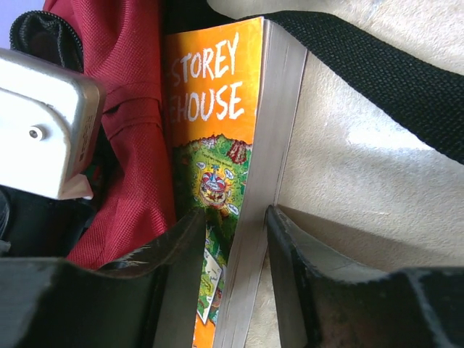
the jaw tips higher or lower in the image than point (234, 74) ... lower
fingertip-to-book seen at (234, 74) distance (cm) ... 6.8
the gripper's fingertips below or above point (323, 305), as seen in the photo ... above
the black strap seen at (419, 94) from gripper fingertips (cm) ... 9.5
